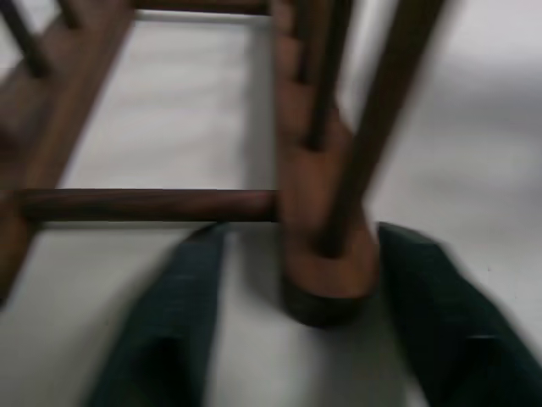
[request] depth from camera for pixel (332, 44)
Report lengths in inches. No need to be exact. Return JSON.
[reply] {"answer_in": 3}
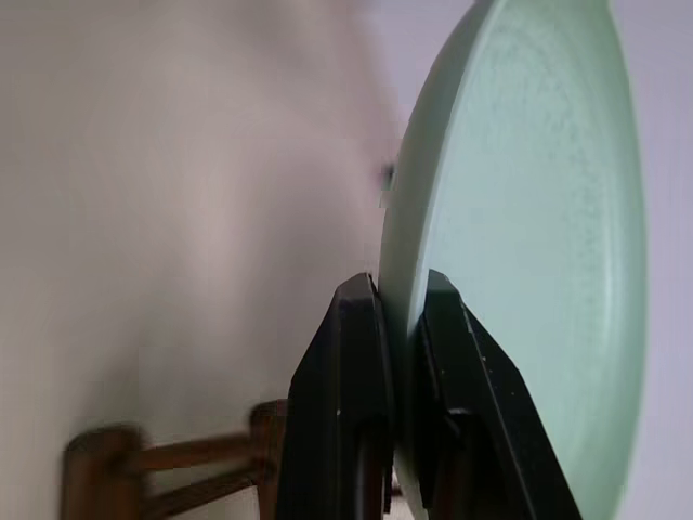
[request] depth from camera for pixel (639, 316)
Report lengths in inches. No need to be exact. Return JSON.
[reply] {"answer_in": 8}
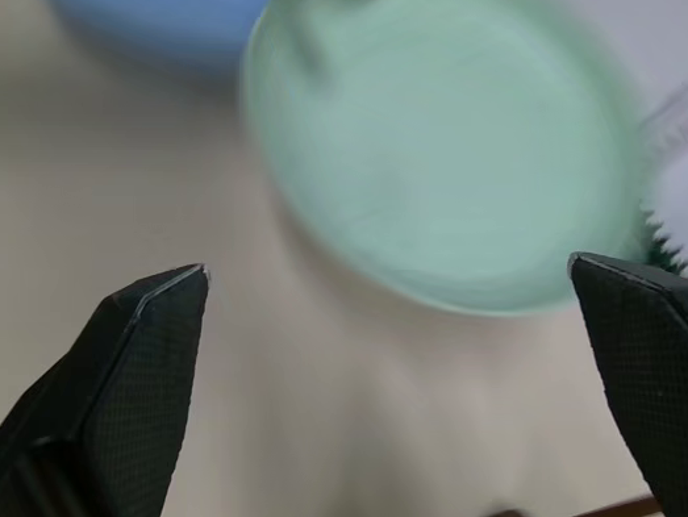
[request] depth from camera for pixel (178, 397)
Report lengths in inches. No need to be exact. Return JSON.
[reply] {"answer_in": 3}
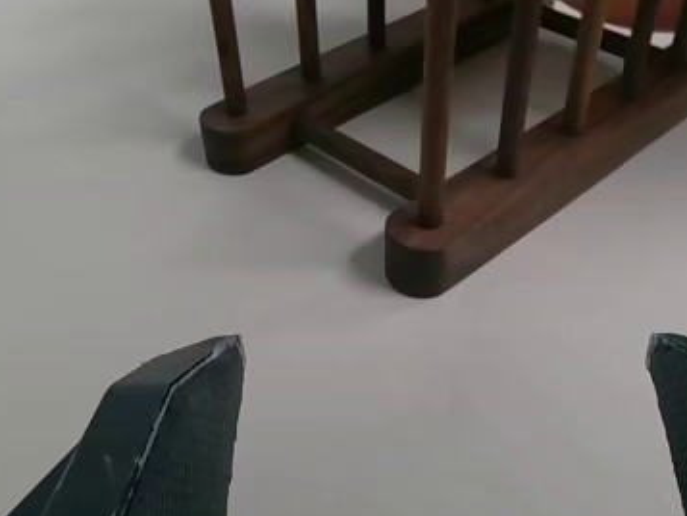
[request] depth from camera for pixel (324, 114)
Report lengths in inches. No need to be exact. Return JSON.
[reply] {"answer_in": 12}
